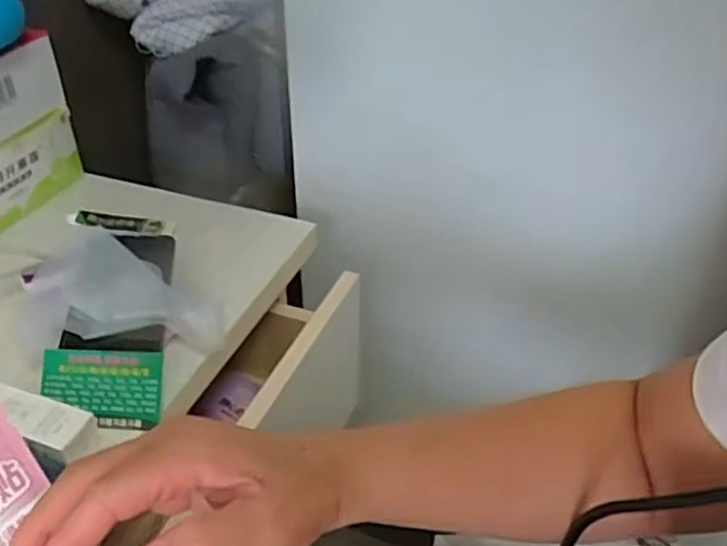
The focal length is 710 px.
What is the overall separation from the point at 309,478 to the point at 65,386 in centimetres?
25.9

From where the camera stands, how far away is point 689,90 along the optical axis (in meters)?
0.571

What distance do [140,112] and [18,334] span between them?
1.665 ft

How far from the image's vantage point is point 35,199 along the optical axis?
0.681m

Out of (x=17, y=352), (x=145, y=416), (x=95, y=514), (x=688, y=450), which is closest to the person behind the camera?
(x=95, y=514)

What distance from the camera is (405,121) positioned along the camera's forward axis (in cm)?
60.9

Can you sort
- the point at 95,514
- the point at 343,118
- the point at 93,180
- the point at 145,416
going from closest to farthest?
the point at 95,514
the point at 145,416
the point at 343,118
the point at 93,180

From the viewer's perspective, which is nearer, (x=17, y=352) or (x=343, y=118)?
(x=17, y=352)

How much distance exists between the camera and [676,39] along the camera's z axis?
1.694 feet

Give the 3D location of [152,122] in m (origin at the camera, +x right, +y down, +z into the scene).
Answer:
(-0.264, -0.186, 0.858)

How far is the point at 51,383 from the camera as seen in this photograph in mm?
469

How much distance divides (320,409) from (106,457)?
57.0 centimetres

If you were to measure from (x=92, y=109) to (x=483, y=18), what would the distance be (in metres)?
0.630

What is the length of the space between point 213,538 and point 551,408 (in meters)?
0.206

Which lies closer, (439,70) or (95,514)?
(95,514)

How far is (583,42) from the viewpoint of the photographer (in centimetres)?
50.2

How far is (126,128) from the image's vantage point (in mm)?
962

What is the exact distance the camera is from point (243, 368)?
71.9 cm

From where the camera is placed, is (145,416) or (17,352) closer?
(145,416)

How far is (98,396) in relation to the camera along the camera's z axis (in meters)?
0.465

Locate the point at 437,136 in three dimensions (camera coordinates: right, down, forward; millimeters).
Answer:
(61, -118, 634)

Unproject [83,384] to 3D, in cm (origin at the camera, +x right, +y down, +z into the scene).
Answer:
(-19.5, 7.7, 46.7)

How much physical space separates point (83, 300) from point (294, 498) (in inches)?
12.30
